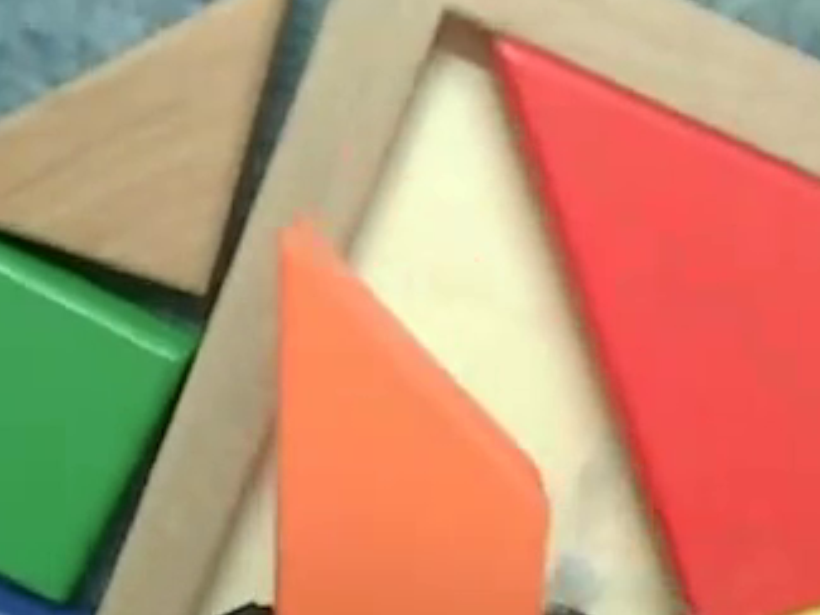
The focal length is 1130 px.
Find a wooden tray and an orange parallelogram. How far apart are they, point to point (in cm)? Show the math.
Wooden tray: pixel (359, 102), depth ≈ 10.7 cm
Orange parallelogram: pixel (397, 530), depth ≈ 10.7 cm
Difference across the image ≈ 4.1 cm
Depth difference = 10.7 - 10.7 = 0.0 cm
Straight-line distance = √(difference across the image² + depth difference²) = √(4.1² + 0.0²) = 4.1 cm
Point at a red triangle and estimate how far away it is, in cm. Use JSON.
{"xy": [788, 379], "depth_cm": 11.3}
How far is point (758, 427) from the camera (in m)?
0.115
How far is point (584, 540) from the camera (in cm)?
12.7
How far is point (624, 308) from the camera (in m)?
0.112
